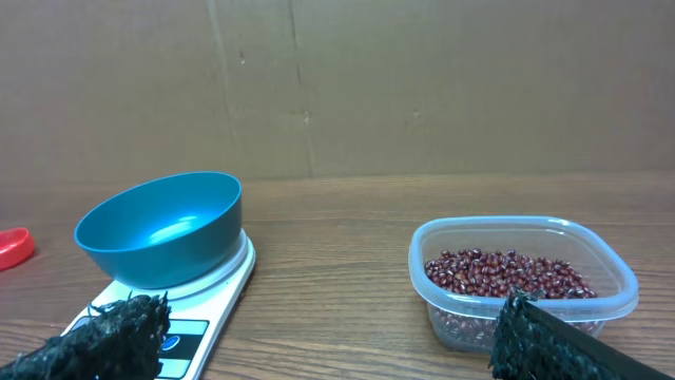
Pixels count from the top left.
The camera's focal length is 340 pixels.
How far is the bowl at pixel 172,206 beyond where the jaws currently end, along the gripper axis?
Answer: Roughly 0.317 metres ahead of the tips.
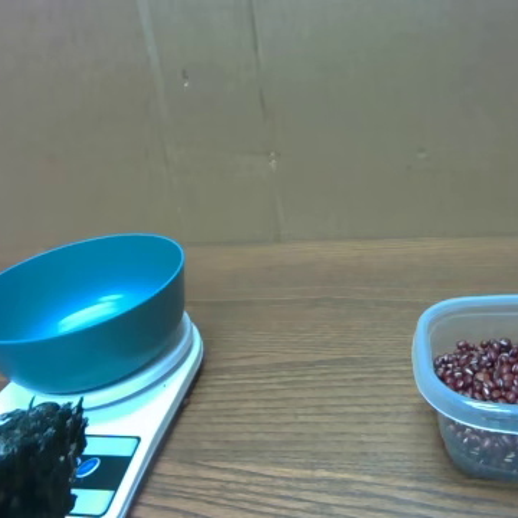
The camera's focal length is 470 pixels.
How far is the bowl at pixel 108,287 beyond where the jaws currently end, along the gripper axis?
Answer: Roughly 0.319 metres ahead of the tips.
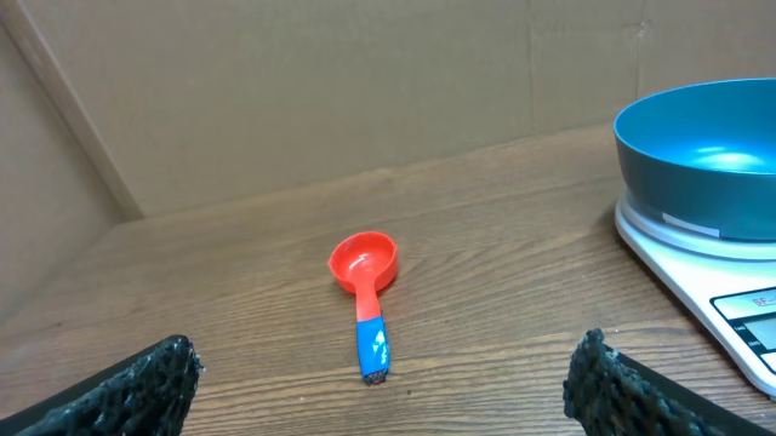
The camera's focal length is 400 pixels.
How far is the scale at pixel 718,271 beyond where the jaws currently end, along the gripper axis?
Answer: Roughly 0.155 metres ahead of the tips.
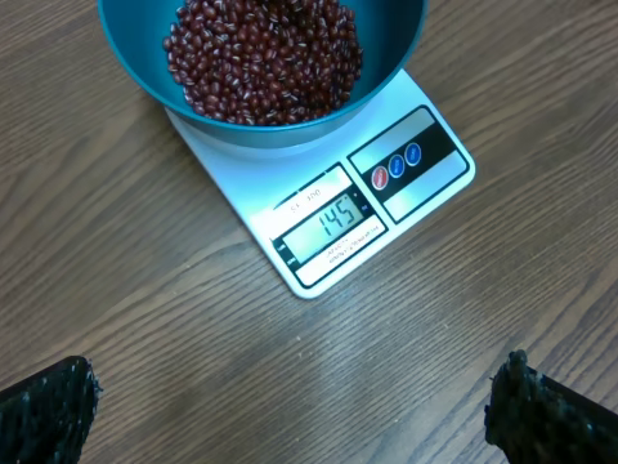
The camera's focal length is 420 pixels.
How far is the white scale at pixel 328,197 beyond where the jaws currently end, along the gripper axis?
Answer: Roughly 0.185 metres ahead of the tips.
